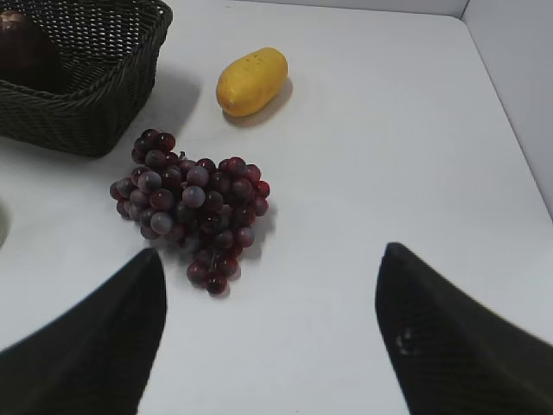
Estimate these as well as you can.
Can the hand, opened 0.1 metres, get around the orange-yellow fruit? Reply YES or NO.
YES
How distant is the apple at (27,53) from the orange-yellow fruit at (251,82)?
0.232 metres
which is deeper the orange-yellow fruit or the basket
the orange-yellow fruit
